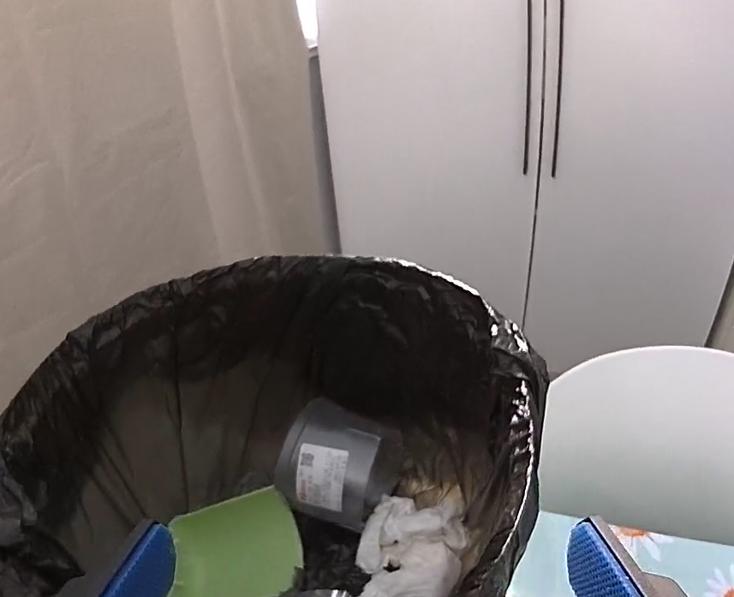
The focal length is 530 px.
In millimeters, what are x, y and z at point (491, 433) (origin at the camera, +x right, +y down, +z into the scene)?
(55, 59, 223)

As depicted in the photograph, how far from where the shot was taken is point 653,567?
293mm

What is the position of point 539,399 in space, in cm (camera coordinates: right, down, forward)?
(6.9, 3.9, 20.1)

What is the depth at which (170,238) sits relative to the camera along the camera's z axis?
783mm

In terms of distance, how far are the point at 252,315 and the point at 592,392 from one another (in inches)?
10.63

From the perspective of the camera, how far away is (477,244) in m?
1.275

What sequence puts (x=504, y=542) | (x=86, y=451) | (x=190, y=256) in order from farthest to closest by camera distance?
(x=190, y=256) > (x=86, y=451) > (x=504, y=542)

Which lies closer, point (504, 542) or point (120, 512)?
point (504, 542)

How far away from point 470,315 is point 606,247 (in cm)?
105.4

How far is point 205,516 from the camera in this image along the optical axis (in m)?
0.304

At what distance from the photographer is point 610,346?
1290mm

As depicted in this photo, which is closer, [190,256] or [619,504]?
[619,504]

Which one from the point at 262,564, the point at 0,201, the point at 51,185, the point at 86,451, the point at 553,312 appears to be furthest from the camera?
the point at 553,312

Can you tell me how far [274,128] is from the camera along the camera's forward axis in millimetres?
1032

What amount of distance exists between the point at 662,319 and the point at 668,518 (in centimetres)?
96.2

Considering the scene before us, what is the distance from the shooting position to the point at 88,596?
7.2cm

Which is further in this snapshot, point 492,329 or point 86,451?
point 86,451

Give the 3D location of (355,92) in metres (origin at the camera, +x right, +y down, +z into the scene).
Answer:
(-0.027, -0.480, 1.157)

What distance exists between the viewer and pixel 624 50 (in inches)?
35.00

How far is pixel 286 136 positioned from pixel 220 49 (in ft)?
0.971

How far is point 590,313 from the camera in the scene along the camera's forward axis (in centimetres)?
125.8

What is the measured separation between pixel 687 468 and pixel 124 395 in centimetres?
42.6

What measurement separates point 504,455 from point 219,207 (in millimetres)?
797
